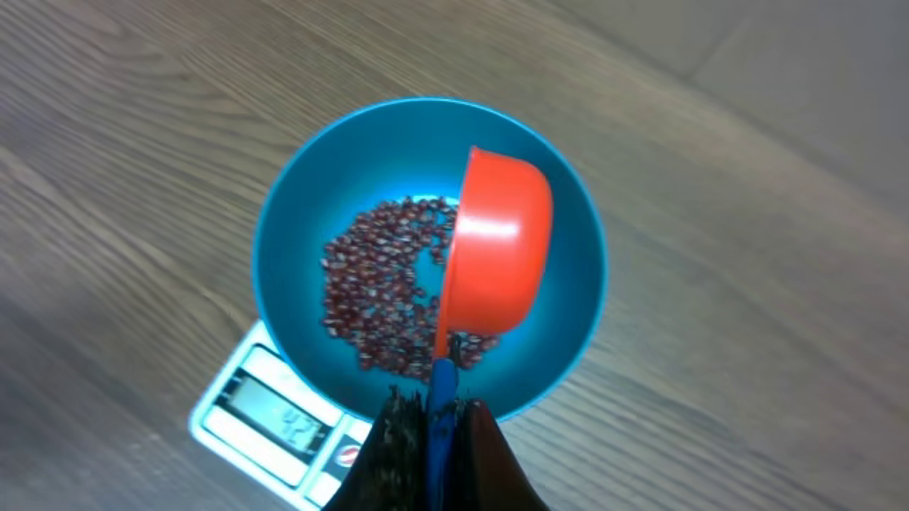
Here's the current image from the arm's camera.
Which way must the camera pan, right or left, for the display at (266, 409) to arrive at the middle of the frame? left
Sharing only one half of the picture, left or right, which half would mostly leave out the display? right
